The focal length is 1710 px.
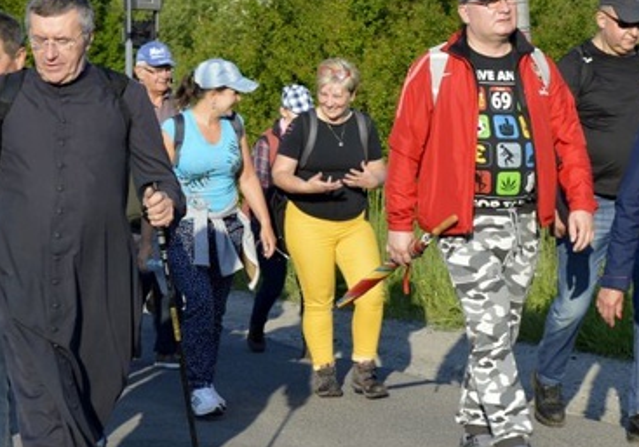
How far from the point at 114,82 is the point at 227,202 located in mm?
3477

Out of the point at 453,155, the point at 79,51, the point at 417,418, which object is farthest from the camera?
the point at 417,418

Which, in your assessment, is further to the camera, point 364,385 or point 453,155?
point 364,385

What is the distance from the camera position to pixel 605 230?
27.7ft

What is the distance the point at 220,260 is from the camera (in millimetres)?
9556

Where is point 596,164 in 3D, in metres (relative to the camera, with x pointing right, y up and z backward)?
(1.37, 0.29, -8.51)

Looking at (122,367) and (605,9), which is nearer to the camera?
(122,367)

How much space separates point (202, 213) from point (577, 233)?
9.08 feet

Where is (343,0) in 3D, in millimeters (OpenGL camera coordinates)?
(316, 2881, -22071)

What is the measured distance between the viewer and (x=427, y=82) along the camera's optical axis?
7247 mm

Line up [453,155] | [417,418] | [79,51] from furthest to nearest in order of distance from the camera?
[417,418]
[453,155]
[79,51]

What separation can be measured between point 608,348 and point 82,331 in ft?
16.2

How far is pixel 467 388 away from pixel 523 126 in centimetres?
118

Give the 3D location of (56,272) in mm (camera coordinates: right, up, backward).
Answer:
(-925, -172, -6012)

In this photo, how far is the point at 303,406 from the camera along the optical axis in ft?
30.7

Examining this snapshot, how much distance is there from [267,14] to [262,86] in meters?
1.20

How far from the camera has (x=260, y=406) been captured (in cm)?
939

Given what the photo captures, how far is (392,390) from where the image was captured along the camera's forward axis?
9.69 metres

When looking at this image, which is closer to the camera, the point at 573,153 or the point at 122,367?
the point at 122,367

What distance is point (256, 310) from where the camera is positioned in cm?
1139

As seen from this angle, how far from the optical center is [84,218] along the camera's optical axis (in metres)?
6.04

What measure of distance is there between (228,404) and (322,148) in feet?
5.04

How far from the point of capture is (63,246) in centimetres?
601
